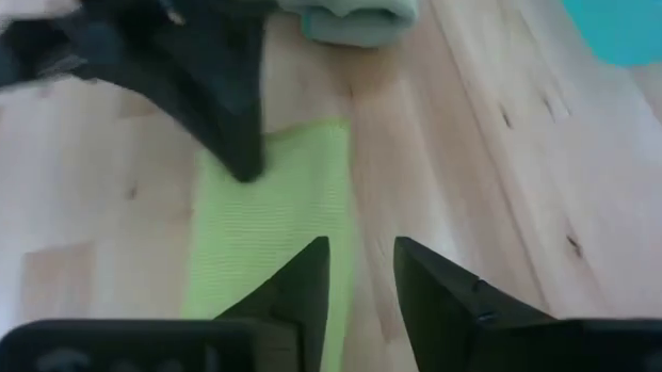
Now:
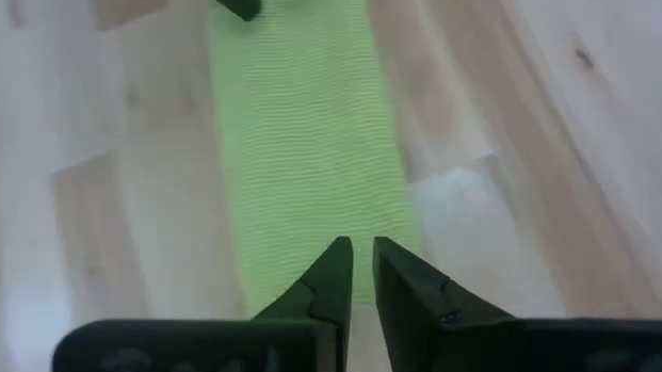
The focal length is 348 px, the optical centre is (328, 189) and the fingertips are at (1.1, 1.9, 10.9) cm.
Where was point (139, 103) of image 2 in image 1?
[136, 200]
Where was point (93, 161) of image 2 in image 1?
[75, 246]
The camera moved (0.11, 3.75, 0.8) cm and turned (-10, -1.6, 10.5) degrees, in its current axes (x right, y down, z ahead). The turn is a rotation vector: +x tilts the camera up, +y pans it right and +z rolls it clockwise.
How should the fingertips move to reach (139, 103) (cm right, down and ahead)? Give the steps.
Same point in image 1: (136, 200)
Lens distortion: small
Corrected for the turn = (136, 200) rotated by (10, 1.6, -10.5) degrees = (148, 173)
Parallax in y = 173 - 103 = 70 px
Pixels from centre = 173 - 189 = -16 px
Depth = (focal length * move down - pixels from centre * move ahead) / parallax = (348 * 3.75 - (-16) * 0.8) / 70 = (1305 - (-12.8)) / 70 = 1317.8 / 70 = 18.8 cm
Right of the camera = (x - centre x) * depth / focal length = (139 - 328) * 18.8 / 348 = -10.2 cm
Down from the camera = (y - centre y) * depth / focal length = (103 - 189) * 18.8 / 348 = -4.6 cm
Offset = (right, down, depth) - fingertips = (-10.2, -4.6, 18.8) - (1.1, 1.9, 10.9) = (-11.3, -6.5, 7.9) cm
If I closed now, would that point be between the fingertips? no
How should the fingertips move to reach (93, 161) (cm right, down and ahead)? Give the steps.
Same point in image 1: (75, 246)
Lens distortion: small
Corrected for the turn = (75, 246) rotated by (10, 1.6, -10.5) degrees = (104, 227)
Parallax in y = 227 - 161 = 66 px
Pixels from centre = 227 - 189 = 38 px
Depth = (focal length * move down - pixels from centre * move ahead) / parallax = (348 * 3.75 - 38 * 0.8) / 66 = (1305 - 30.4) / 66 = 1274.6 / 66 = 19.3 cm
Right of the camera ≈ -13.3 cm
Down from the camera ≈ -1.6 cm
Offset = (right, down, depth) - fingertips = (-13.3, -1.6, 19.3) - (1.1, 1.9, 10.9) = (-14.4, -3.5, 8.4) cm
If I closed now, would that point be between the fingertips? no
